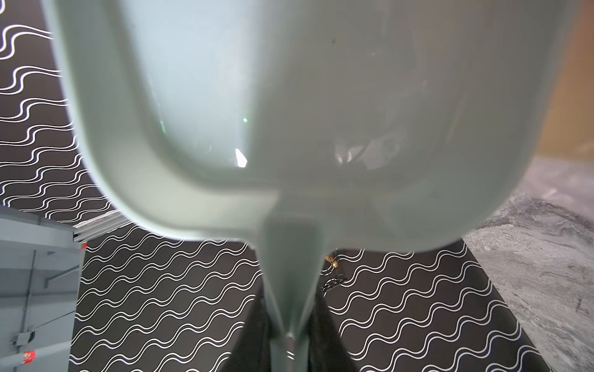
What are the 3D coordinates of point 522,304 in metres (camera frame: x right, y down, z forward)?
(0.414, 0.217, 0.375)

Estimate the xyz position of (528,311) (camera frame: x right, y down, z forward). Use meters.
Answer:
(0.418, 0.226, 0.368)

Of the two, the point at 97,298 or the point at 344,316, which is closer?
the point at 344,316

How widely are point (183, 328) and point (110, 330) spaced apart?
0.183 m

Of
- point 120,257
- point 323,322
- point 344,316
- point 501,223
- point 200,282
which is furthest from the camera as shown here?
point 120,257

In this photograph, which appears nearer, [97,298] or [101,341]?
[101,341]

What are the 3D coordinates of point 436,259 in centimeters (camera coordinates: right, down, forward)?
(35.3, 19.1, 50.6)

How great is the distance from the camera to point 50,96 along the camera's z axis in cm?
33.3

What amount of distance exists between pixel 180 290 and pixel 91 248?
0.317m

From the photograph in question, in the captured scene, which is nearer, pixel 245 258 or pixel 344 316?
pixel 344 316

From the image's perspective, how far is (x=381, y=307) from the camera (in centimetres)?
47.7

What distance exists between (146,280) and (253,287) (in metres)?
0.288

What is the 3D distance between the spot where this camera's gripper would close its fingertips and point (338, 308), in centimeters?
46.9

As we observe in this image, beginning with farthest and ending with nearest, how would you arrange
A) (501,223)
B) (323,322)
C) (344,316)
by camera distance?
1. (344,316)
2. (501,223)
3. (323,322)

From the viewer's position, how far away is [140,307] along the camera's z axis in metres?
0.517

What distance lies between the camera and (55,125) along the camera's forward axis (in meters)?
0.371

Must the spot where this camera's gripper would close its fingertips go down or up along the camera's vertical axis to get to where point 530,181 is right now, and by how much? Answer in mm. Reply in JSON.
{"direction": "up", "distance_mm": 42}

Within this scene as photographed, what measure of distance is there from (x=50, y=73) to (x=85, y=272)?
1.691 feet

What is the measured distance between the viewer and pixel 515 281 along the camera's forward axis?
1.220 feet

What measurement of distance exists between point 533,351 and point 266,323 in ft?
2.225

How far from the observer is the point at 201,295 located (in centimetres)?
51.6

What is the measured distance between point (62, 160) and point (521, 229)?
2.826 ft

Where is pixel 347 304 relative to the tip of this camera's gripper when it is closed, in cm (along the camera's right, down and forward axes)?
(13.0, 23.1, 39.1)

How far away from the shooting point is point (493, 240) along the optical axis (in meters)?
0.384

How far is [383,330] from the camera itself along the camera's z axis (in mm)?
460

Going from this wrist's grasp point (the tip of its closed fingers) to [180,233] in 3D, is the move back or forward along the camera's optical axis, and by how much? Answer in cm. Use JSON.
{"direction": "back", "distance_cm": 3.3}

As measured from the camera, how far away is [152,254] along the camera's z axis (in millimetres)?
573
